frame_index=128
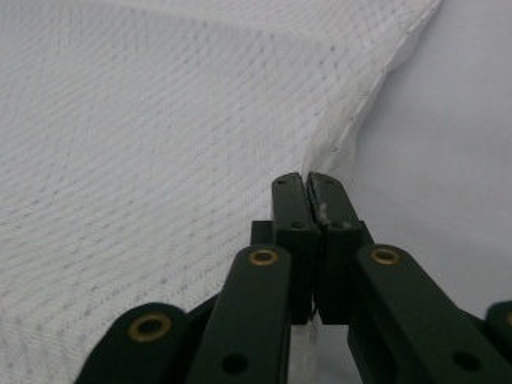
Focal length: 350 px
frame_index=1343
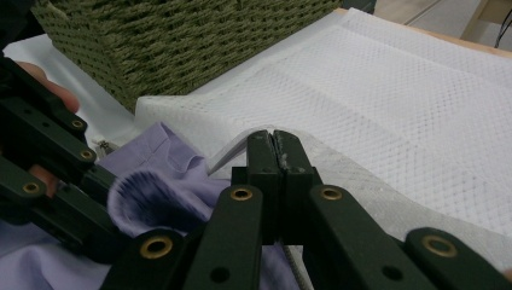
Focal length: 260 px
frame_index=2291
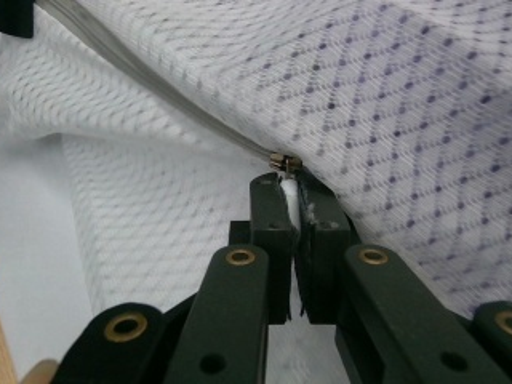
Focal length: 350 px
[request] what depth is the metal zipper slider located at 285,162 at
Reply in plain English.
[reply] In camera coordinates, the metal zipper slider located at 285,162 has a depth of 0.099 m.
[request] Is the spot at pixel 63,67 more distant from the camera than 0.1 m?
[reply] Yep
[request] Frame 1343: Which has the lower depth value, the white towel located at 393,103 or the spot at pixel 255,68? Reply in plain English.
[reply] Between the white towel located at 393,103 and the spot at pixel 255,68, the lens is nearest to the white towel located at 393,103.
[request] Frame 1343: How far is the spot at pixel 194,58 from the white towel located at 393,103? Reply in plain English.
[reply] A straight line from the spot at pixel 194,58 to the white towel located at 393,103 would be 0.205 m long.
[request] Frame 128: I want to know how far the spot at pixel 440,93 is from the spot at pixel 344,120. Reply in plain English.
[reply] The estimated distance from the spot at pixel 344,120 to the spot at pixel 440,93 is 0.047 m.
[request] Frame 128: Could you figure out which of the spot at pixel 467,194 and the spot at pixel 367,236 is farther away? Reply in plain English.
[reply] Of the spot at pixel 467,194 and the spot at pixel 367,236, the more remote from the camera is the spot at pixel 467,194.
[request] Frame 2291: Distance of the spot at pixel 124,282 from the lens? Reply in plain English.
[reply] The spot at pixel 124,282 lies at roughly 0.143 m from the camera.
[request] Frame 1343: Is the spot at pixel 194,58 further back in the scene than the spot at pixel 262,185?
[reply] Yep
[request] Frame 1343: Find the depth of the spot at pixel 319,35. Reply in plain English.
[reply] Looking through the camera, the spot at pixel 319,35 is about 0.360 m away.
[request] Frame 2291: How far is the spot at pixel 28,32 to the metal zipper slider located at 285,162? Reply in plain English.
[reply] Between the spot at pixel 28,32 and the metal zipper slider located at 285,162, the distance is 0.149 m.
